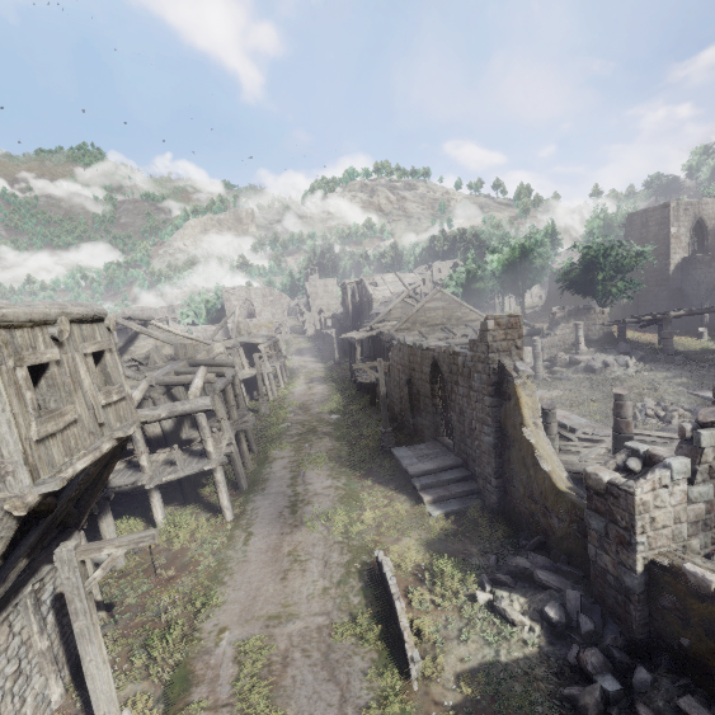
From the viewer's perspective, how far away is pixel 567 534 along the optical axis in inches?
415

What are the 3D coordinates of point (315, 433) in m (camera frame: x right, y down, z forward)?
(-2.51, 4.66, 24.68)

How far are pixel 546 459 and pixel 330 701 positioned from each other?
26.3ft

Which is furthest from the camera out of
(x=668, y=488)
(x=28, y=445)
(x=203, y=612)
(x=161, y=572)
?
(x=161, y=572)

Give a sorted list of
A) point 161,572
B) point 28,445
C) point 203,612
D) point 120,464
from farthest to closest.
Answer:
point 120,464 → point 161,572 → point 203,612 → point 28,445

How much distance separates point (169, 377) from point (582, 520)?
628 inches

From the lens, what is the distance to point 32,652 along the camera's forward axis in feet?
28.8

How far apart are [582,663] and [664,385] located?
19.3 meters

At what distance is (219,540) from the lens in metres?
14.5

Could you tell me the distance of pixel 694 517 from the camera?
28.6ft

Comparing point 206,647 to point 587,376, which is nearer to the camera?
point 206,647

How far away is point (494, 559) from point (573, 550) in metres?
2.30

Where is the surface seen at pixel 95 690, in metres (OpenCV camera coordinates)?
(-4.62, 5.90, 7.17)

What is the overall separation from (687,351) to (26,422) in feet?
115

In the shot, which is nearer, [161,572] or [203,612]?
[203,612]

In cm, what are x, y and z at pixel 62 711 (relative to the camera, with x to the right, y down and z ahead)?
(-652, 787, 899)

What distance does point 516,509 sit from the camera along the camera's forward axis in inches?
515

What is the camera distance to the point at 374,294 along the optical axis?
49.3 meters

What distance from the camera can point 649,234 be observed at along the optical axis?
1347 inches

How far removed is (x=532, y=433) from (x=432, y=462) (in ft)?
19.1

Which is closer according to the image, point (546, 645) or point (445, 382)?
point (546, 645)

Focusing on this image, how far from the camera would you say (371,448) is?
21143 mm

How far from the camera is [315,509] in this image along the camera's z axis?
586 inches
